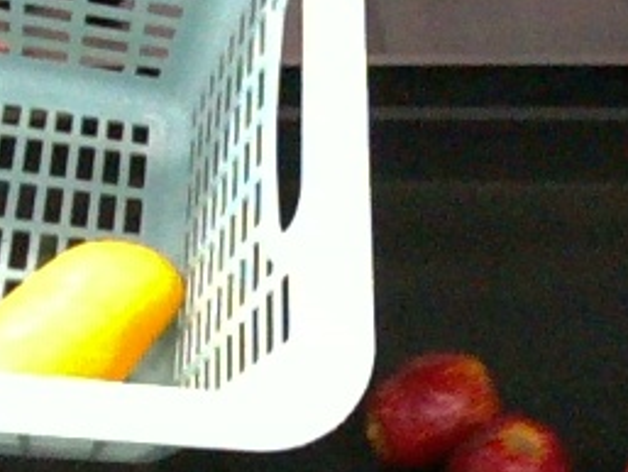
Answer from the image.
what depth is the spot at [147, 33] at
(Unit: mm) 519
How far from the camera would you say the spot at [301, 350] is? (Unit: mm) 346
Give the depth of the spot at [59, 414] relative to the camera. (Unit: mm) 288
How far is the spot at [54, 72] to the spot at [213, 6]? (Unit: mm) 103
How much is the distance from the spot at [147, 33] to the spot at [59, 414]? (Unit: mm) 281
